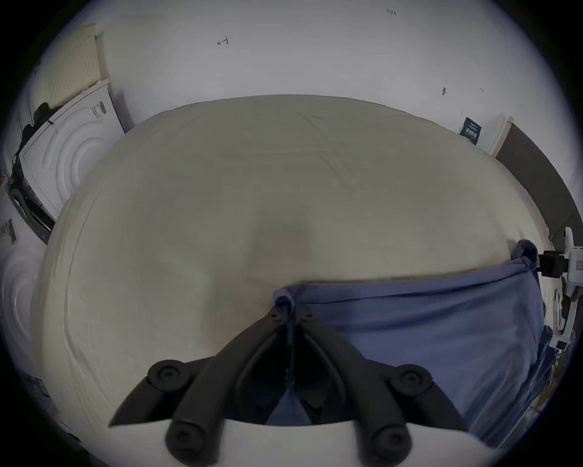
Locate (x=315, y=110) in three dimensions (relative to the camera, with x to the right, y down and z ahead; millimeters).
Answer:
(61, -325, 374)

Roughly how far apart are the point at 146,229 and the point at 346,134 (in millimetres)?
351

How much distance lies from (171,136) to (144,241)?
1.063 ft

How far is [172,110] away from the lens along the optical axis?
0.538 meters

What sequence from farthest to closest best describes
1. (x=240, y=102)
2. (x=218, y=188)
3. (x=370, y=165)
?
(x=240, y=102) > (x=370, y=165) > (x=218, y=188)

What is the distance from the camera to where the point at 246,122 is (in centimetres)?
31.8

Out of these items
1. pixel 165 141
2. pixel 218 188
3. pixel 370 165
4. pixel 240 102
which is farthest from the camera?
pixel 240 102

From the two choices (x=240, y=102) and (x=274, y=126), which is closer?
(x=274, y=126)

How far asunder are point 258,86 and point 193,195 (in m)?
0.663

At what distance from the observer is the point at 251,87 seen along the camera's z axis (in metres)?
0.534

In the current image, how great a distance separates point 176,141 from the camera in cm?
28.9

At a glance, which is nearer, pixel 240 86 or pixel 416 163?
pixel 416 163

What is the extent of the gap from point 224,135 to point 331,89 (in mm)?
563

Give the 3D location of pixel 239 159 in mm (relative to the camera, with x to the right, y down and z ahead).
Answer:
(-74, -105, 221)

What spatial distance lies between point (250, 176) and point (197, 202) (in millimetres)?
70

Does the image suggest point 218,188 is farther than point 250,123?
No

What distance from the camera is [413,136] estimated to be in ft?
1.072

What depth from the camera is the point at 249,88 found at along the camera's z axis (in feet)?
1.762

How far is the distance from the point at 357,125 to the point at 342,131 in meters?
0.069

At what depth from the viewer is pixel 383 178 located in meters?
0.202

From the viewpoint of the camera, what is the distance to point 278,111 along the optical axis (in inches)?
14.18

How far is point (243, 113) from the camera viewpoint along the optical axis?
14.43 inches

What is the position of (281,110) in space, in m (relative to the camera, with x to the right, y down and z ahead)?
(-0.027, -0.321, 0.371)
